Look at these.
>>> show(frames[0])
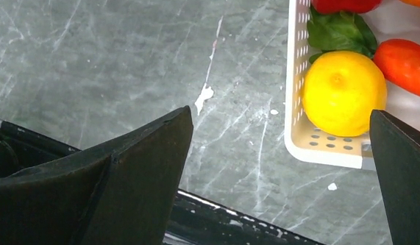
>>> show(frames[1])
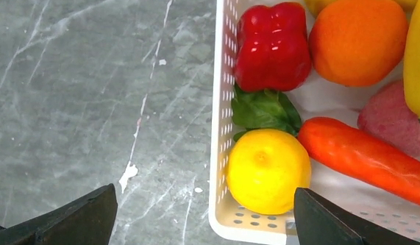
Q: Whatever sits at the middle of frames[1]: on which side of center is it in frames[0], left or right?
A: right
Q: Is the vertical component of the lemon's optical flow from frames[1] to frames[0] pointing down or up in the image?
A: up
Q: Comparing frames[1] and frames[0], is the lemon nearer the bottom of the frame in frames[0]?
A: no
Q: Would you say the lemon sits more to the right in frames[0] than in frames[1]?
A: yes
